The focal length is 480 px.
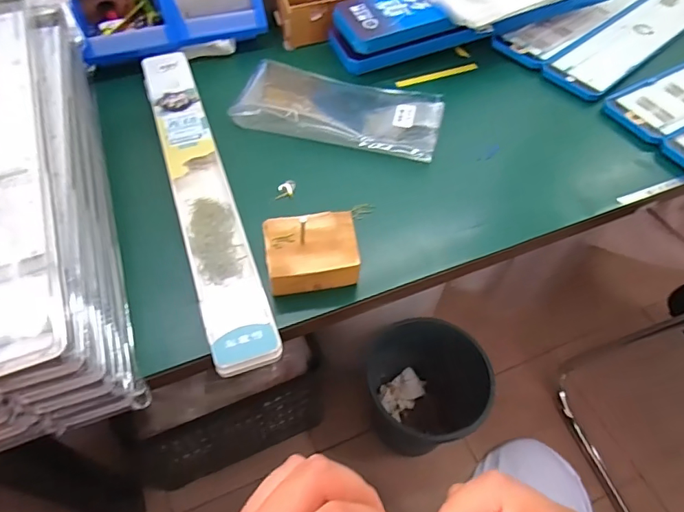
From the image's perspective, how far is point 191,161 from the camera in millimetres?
523

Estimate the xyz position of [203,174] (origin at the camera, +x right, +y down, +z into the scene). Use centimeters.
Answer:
(-15.2, -8.9, 51.9)

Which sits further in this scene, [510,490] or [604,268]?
[604,268]

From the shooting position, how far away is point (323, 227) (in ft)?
1.488

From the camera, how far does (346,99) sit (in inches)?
24.71

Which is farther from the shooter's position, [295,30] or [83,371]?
[295,30]

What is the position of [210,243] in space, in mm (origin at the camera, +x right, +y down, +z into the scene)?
(-130, -12, 466)

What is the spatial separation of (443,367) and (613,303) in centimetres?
57.4

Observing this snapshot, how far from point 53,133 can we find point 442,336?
2.753 ft

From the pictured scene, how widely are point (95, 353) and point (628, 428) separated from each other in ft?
3.638

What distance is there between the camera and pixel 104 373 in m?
0.323

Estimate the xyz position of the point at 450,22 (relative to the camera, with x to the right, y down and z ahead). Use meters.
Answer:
(0.140, -0.302, 0.617)

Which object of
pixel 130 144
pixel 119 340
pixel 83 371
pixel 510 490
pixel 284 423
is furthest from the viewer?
pixel 284 423

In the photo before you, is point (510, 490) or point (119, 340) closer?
point (510, 490)

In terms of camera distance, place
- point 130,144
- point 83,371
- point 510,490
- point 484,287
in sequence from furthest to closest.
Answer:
point 484,287 > point 130,144 > point 83,371 > point 510,490

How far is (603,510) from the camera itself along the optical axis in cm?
95.2

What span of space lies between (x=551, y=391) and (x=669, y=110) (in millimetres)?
672

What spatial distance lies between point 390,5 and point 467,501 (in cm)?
60.9

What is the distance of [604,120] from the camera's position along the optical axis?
0.621 metres

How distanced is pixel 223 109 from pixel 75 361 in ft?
1.229

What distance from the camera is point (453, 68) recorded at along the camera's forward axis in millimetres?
664

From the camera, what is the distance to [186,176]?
1.683 feet

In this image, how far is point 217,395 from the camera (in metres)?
0.830
